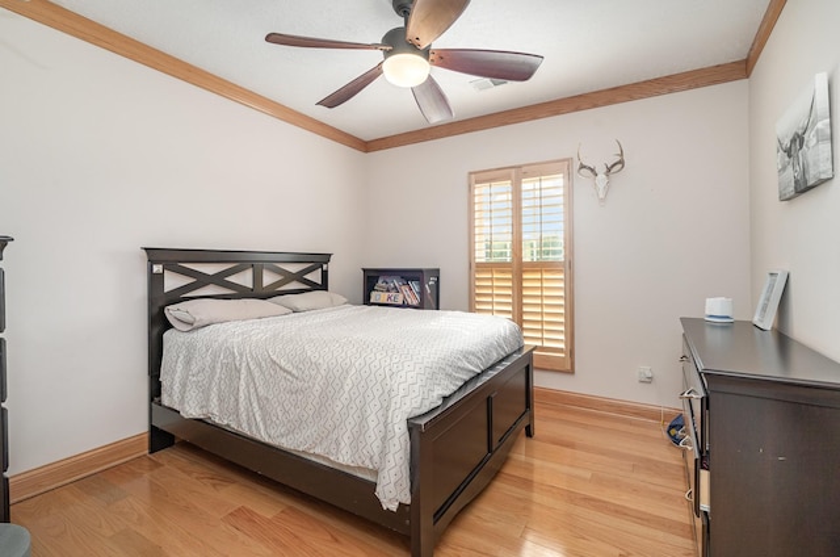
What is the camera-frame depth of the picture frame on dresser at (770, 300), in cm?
209.8
